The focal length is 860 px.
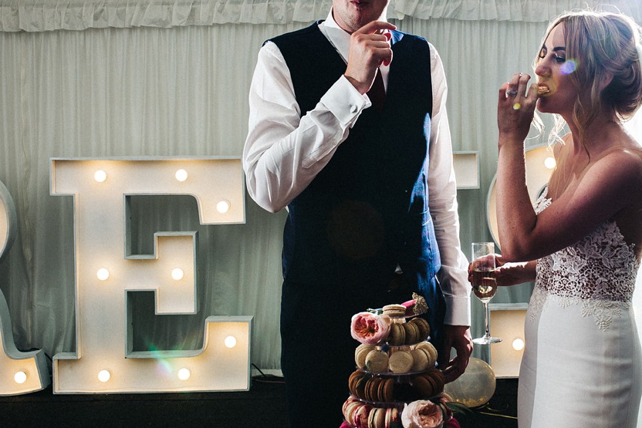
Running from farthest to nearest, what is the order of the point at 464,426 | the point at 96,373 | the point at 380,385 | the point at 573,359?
the point at 96,373
the point at 464,426
the point at 573,359
the point at 380,385

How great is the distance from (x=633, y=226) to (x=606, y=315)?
224mm

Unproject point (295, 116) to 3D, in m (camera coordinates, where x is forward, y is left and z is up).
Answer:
(2.05, 0.06, 0.23)

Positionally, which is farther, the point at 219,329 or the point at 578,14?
the point at 219,329

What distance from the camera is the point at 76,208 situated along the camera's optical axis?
498cm

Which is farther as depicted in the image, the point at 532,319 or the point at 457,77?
the point at 457,77

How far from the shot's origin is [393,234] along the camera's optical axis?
201 cm

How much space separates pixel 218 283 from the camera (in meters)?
5.34

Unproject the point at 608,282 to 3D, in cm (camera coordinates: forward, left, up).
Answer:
(192, -66, -16)

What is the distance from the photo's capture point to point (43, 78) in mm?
5465

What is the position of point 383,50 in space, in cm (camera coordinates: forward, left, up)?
(181, -13, 35)

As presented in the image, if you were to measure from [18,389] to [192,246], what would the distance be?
122 cm

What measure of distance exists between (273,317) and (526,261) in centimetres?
345

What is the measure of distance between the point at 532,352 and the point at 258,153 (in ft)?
2.61

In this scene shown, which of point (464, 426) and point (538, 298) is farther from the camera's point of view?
point (464, 426)

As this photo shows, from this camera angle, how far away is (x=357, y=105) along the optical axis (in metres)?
1.84

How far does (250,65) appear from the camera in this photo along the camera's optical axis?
5251mm

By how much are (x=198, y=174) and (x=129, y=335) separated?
96 centimetres

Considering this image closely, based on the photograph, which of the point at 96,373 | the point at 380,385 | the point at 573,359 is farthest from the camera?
the point at 96,373

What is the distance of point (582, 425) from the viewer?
6.10 feet

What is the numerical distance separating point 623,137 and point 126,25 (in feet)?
13.0

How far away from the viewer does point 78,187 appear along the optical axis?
501 centimetres

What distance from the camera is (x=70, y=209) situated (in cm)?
546
